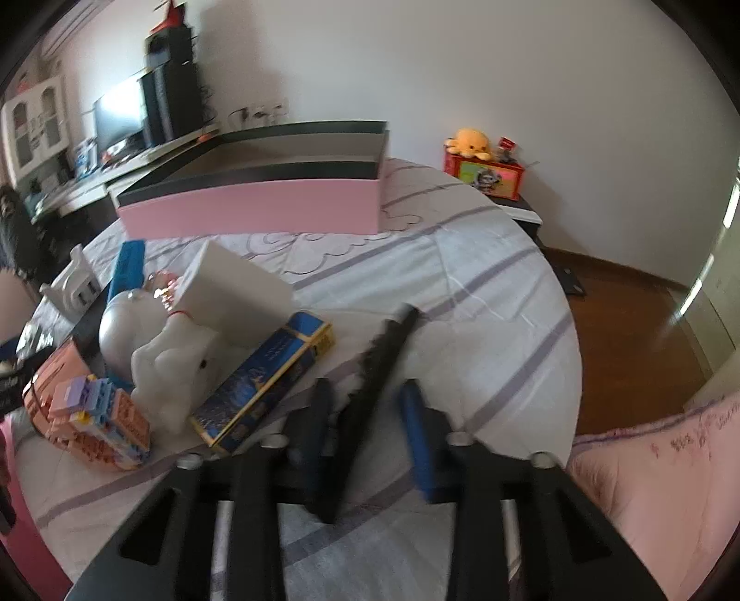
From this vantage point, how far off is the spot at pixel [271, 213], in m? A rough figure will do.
The camera is 0.21 m from the spot at pixel [271, 213].
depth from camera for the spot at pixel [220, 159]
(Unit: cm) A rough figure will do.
Its depth is about 37 cm.
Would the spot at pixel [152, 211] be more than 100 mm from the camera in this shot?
Yes
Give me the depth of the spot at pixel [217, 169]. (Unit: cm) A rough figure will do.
It's 36 cm away.
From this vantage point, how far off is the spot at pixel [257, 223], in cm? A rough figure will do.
21 cm from the camera.
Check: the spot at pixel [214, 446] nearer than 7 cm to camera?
No
